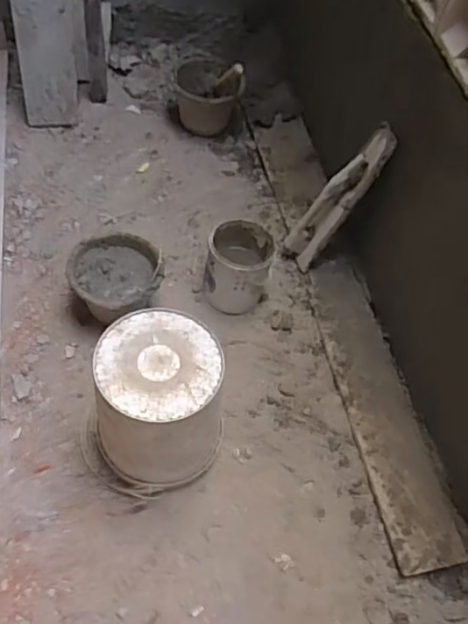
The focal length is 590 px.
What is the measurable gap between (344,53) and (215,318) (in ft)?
2.721

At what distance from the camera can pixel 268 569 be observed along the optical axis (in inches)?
49.49

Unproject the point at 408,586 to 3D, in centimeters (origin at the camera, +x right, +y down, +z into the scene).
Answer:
(40.0, 63.1, 126.9)

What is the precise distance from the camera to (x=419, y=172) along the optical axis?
1609 mm

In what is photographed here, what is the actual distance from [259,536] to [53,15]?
1502mm

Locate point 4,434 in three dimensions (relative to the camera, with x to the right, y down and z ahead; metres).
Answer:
(-0.569, 0.308, 1.387)

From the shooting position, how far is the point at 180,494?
133.0 centimetres

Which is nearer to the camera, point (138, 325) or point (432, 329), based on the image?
point (138, 325)

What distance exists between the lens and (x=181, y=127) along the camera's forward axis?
6.604 feet

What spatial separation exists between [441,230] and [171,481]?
0.902 metres

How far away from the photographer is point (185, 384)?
44.63 inches

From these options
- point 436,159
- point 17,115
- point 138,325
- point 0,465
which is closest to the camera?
point 138,325

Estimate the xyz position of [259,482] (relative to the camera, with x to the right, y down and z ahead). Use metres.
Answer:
(0.062, 0.419, 1.372)

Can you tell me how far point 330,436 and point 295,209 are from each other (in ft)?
2.405

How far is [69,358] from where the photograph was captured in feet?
4.959

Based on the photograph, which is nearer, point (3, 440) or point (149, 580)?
point (149, 580)

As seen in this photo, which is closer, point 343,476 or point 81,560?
point 81,560

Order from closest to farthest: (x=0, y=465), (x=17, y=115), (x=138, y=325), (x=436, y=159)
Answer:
1. (x=138, y=325)
2. (x=0, y=465)
3. (x=436, y=159)
4. (x=17, y=115)

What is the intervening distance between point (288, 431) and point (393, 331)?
457mm

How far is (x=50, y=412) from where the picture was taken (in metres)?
1.431

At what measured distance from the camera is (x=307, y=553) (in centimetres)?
129.3

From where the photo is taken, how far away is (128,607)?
1.183 meters

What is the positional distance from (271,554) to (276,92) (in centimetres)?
143.9
